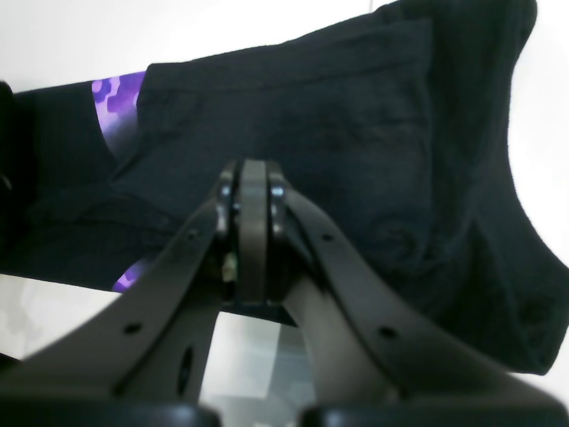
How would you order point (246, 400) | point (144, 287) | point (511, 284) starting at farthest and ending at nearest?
point (246, 400), point (511, 284), point (144, 287)

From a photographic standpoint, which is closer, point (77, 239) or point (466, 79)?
point (466, 79)

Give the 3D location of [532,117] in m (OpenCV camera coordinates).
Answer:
(0.126, -0.049, 0.175)

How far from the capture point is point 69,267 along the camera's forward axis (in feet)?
0.733

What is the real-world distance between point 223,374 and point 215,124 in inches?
6.43

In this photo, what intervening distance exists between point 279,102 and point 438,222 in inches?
4.18

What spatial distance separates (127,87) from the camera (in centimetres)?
22.0

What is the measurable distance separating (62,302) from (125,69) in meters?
0.188

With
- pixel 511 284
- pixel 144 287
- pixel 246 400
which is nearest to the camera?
pixel 144 287

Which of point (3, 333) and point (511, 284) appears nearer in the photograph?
point (511, 284)

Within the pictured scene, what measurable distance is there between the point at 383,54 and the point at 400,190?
70 mm

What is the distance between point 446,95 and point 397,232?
0.071m

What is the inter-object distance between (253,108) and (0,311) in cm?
29.1

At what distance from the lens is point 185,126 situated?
20.3cm

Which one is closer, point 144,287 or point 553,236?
point 144,287

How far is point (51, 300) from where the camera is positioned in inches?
9.69

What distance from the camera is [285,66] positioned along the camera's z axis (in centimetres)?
18.7

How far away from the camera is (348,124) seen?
0.176 meters

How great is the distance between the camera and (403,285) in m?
0.160

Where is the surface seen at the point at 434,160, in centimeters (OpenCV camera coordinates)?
(7.3, -2.6, 16.6)

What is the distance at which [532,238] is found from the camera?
0.531ft

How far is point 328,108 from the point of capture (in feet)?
0.589

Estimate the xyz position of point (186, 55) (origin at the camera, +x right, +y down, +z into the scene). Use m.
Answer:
(-0.071, -0.115, 0.230)
